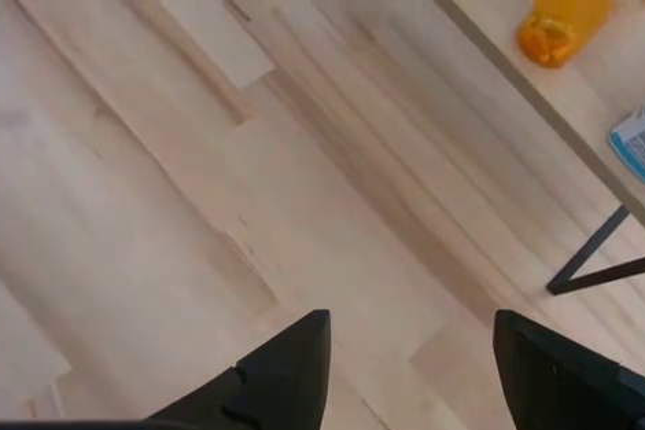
Q1. For alignment with the gripper, which side of the frame should the orange bottle @ (563, 22) be shifted toward?
a: right
b: left
A1. b: left

Q2. After the gripper moves 42 centimeters in its pointing direction, are the fingertips short of the point level with the orange bottle @ (563, 22)?
a: No
b: Yes
A2. a: No

Q3. Which way in the image should the gripper move, vertically, to close in on the orange bottle @ (563, 22)? Select up or down.
a: down
b: up
A3. b: up

